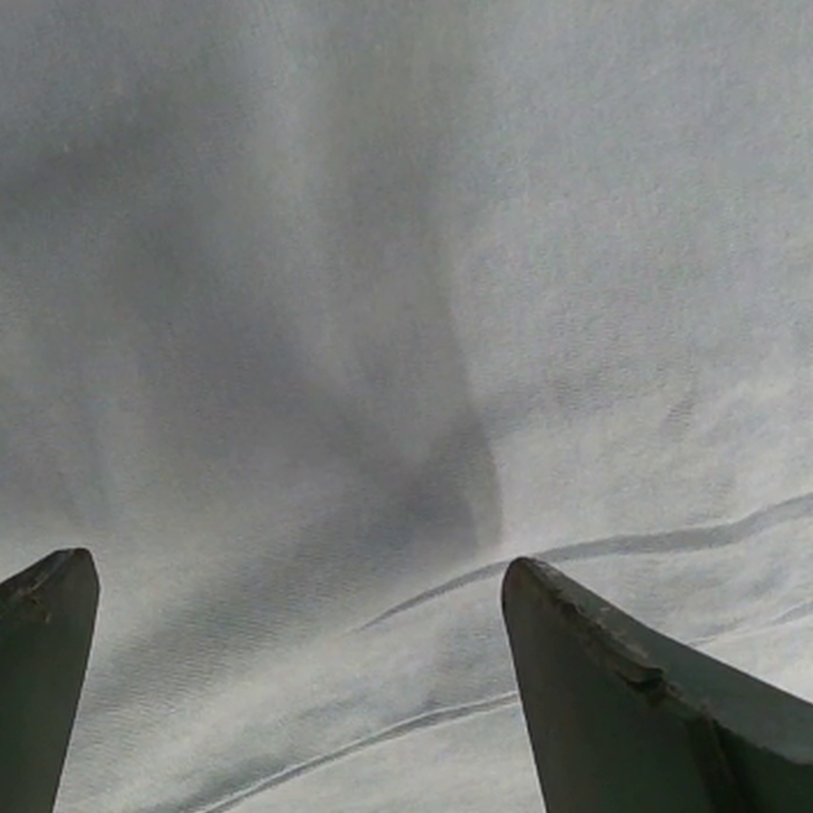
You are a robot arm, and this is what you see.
### tcp to the cloth at (309, 256) along the approach axis, how far
In inches, please.
1.3

